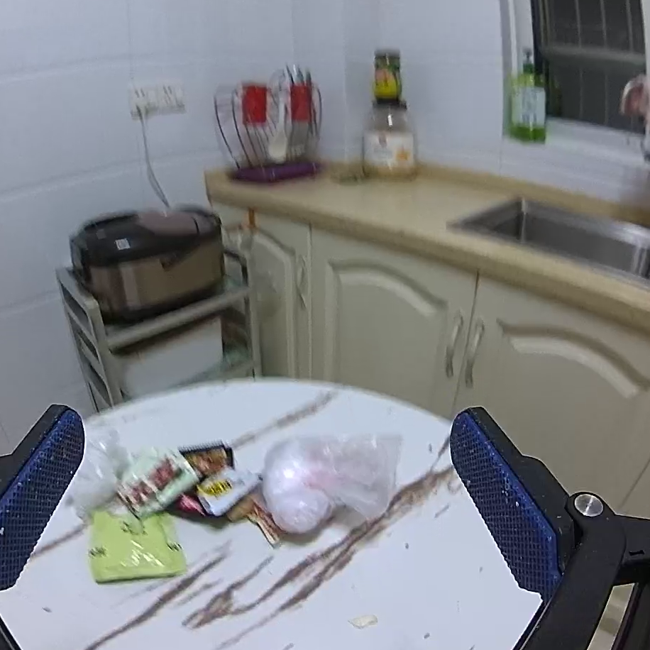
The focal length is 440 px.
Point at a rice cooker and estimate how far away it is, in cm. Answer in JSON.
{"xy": [147, 262], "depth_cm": 93.1}
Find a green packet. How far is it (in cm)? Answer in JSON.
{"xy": [133, 548], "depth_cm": 31.2}
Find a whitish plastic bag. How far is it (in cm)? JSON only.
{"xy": [326, 479], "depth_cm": 36.2}
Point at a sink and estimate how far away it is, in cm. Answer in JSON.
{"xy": [560, 233], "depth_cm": 89.8}
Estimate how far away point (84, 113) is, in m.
1.014
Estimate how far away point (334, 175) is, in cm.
133.5
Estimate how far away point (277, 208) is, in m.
1.077
